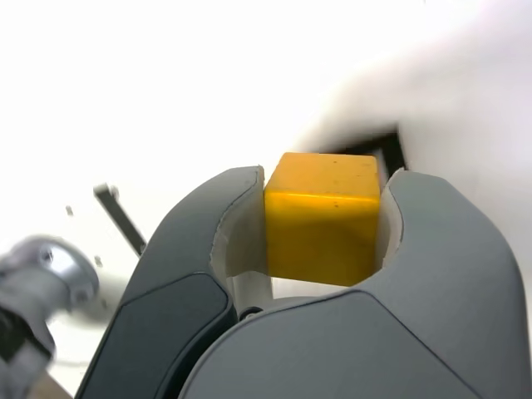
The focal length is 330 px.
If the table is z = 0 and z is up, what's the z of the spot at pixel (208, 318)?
9 inches
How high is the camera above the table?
10 inches
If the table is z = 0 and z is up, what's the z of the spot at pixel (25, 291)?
2 inches
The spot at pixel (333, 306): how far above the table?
9 inches
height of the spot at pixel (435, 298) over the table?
8 inches
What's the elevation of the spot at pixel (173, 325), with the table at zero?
9 inches
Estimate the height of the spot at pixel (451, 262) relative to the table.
8 inches
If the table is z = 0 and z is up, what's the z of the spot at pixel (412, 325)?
9 inches
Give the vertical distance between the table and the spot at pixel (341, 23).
0 inches
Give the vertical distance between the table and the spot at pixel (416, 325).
9 inches
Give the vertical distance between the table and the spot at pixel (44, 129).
0 inches
